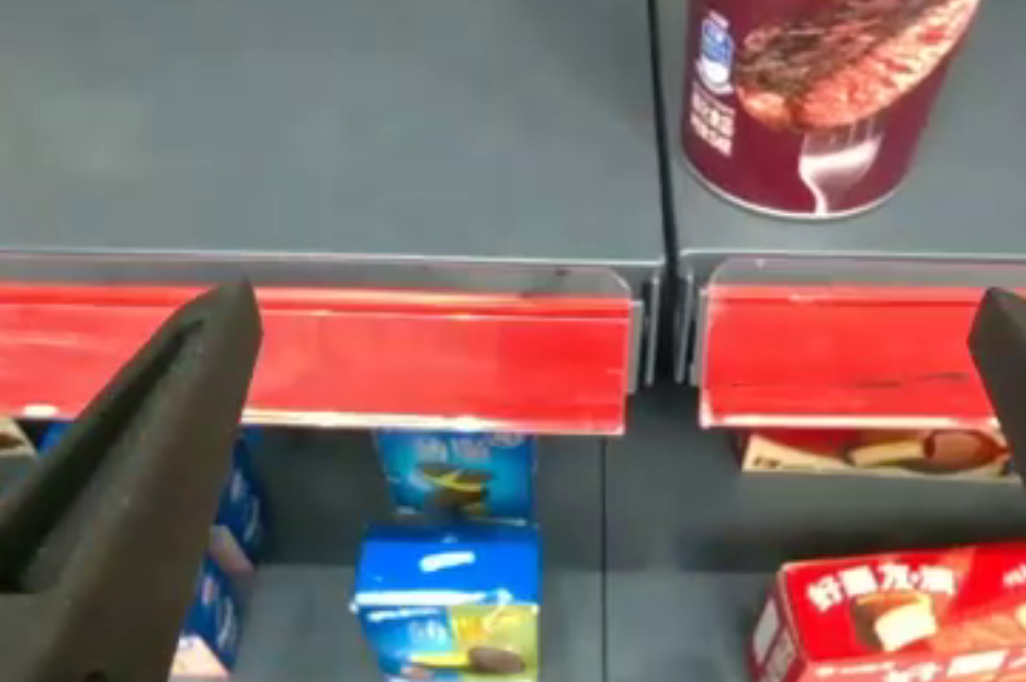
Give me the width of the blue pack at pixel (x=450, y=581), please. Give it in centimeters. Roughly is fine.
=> 9cm
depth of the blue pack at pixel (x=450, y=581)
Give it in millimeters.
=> 473mm
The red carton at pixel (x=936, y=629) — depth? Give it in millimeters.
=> 476mm
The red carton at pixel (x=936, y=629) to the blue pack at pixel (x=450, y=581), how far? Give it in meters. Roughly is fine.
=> 0.25m
